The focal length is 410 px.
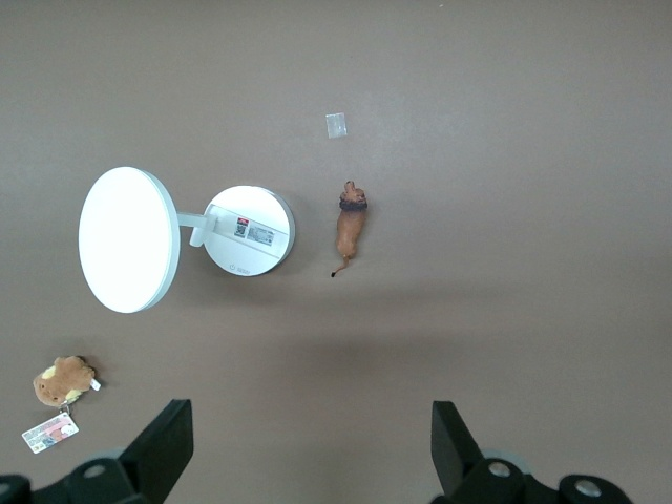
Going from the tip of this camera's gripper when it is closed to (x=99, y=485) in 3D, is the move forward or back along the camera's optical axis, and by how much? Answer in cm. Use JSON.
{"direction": "back", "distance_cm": 6.6}

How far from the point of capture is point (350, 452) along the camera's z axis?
1.929 feet

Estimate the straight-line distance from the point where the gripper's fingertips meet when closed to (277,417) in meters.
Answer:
0.47

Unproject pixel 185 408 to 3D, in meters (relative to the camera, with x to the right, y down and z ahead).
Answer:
(-0.056, 0.055, 0.146)

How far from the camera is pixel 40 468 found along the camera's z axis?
63.3cm

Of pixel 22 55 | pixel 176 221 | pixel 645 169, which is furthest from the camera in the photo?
pixel 22 55

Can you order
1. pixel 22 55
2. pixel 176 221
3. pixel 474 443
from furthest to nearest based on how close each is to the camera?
pixel 22 55 > pixel 176 221 > pixel 474 443

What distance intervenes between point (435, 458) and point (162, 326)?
1.739ft

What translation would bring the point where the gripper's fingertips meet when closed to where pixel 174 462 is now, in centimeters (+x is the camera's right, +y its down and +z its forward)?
(-4.5, 0.7, -2.9)

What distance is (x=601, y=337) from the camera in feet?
1.76

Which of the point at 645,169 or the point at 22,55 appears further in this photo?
the point at 22,55

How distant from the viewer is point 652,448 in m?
0.55

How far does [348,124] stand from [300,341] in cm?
30.2

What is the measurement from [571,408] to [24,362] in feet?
2.62

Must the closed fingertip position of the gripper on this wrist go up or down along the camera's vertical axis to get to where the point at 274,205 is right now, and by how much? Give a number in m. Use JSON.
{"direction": "up", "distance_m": 0.127}

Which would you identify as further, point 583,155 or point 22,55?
point 22,55

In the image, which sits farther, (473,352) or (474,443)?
(473,352)

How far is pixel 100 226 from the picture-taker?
1.094ft

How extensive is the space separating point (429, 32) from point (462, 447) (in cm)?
52.0

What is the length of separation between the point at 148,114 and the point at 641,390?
0.76m

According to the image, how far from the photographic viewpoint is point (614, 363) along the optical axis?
1.774 ft

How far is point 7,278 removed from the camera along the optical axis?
595mm

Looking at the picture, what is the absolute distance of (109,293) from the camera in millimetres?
329

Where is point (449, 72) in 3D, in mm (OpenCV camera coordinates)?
(139, -231, 510)

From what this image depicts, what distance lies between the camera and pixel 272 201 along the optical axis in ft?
1.69

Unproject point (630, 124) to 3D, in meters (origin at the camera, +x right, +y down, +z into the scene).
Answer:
(0.362, -0.164, 0.501)

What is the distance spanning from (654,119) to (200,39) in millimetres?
584
